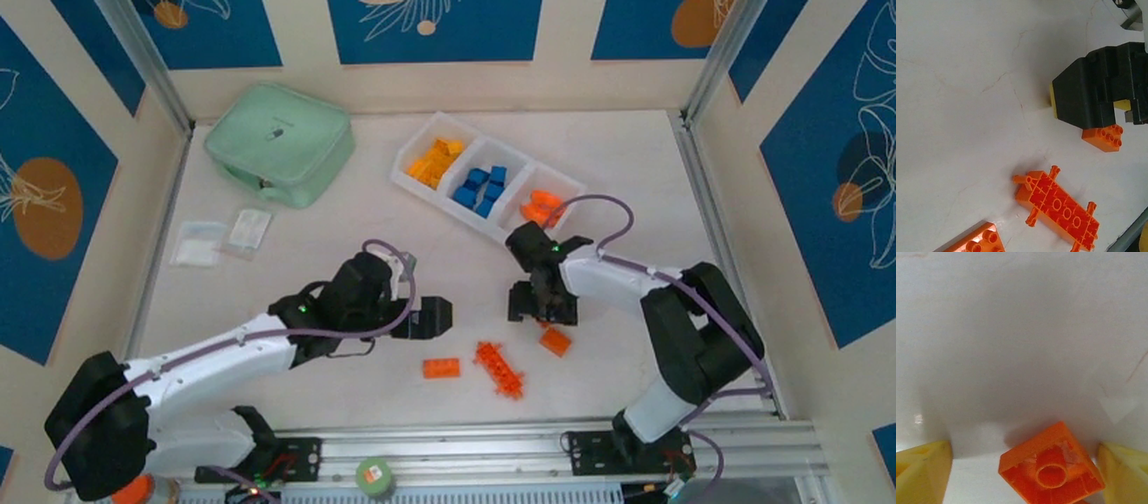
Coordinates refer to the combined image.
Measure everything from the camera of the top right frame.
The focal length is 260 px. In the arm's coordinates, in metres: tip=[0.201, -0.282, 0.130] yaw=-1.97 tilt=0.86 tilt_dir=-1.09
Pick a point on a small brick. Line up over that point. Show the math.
Small brick: at (1103, 136)
Spot straight below the gripper: (916, 212)
Offset right in the image ≈ 0.194 m
Offset up in the image ≈ 0.071 m
Image right, in the arm's axes = (cos(yaw), sin(yaw)) = (cos(-1.97), sin(-1.97)) = (-0.389, -0.921)
Image up, in the arm's axes = (-sin(yaw), cos(yaw)) = (0.921, -0.389)
Move = offset right × image right + offset up × image up = 0.194 × (-0.389, -0.921) + 0.071 × (0.921, -0.389) = (-0.010, -0.206) m
New position = tip + move = (0.201, -0.282) + (-0.010, -0.206) = (0.191, -0.488) m
Length of the move = √((-0.010)² + (-0.206)²) = 0.206 m
Lined up before the move (within 0.02 m)? 0.206 ≥ 0.02, so no
